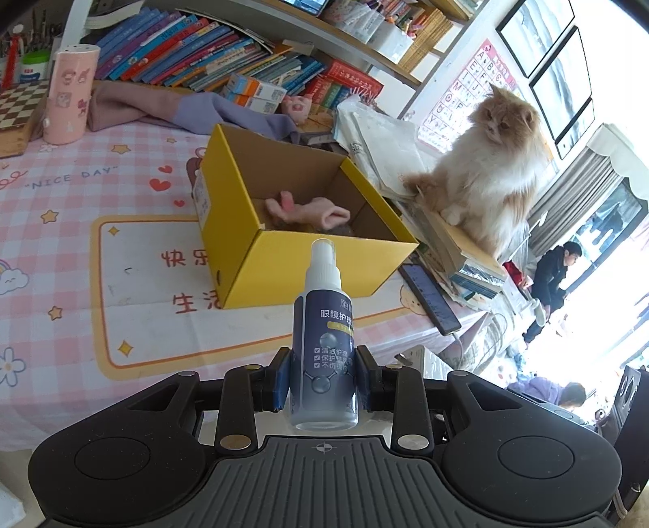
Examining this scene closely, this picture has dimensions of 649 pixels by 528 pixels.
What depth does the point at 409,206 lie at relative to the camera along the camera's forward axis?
0.682 m

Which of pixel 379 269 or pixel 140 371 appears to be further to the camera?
pixel 379 269

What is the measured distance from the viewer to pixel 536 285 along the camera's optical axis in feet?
7.657

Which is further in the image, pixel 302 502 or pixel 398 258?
pixel 398 258

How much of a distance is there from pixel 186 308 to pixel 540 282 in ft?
9.657

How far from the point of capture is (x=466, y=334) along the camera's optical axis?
77.8 cm

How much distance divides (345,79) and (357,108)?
0.546 ft

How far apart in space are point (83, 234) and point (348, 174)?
1.336 ft

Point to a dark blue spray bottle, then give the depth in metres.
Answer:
(323, 345), 0.134 metres

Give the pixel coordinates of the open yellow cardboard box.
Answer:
[304, 263]

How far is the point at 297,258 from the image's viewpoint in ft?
0.977

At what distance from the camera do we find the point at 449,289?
60.5cm

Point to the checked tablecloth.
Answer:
(53, 244)

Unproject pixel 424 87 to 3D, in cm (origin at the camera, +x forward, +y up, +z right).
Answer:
(75.6, 58.9, 30.1)

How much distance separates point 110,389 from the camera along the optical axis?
7.71 inches

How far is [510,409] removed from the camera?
6.5 cm

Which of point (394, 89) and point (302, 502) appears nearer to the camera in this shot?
point (302, 502)

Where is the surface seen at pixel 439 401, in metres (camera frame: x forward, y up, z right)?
(0.090, -0.040, 0.038)

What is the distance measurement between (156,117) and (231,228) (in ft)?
1.385

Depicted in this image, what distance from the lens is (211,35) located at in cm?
49.0
